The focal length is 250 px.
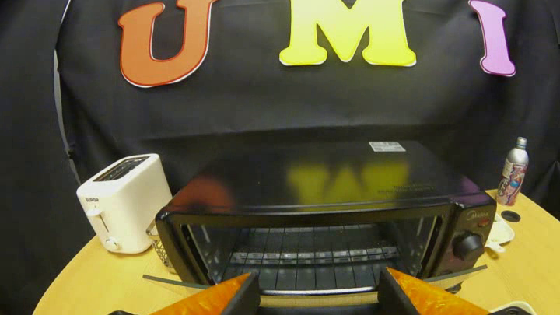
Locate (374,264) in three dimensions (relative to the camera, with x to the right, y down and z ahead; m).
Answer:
(0.119, 0.158, 0.278)

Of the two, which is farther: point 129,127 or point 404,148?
point 129,127

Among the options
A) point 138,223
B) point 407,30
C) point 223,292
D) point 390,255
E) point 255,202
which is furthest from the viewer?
point 407,30

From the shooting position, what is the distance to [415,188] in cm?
19.5

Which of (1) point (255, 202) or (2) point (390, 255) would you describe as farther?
(2) point (390, 255)

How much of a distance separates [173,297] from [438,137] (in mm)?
676

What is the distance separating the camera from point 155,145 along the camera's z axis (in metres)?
0.577

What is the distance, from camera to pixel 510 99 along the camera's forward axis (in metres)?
0.469

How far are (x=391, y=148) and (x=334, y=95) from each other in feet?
0.866

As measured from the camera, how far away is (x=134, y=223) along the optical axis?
1.243ft

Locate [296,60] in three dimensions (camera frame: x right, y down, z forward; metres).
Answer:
(0.030, -0.247, 0.517)

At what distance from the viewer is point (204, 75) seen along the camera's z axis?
538 millimetres

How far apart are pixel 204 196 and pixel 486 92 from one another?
717mm

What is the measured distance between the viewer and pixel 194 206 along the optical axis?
208 millimetres

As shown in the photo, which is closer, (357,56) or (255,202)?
(255,202)

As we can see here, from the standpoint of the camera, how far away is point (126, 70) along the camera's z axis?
0.532 meters

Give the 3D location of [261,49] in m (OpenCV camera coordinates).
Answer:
(-0.051, -0.279, 0.519)

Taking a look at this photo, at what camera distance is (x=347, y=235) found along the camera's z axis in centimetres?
34.3

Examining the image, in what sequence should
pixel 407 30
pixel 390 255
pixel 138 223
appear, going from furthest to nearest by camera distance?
pixel 407 30 > pixel 138 223 > pixel 390 255

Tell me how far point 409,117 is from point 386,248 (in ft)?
1.240

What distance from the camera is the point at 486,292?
0.661 feet

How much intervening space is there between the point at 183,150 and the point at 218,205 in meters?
0.422

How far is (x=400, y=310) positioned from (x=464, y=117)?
63.3cm
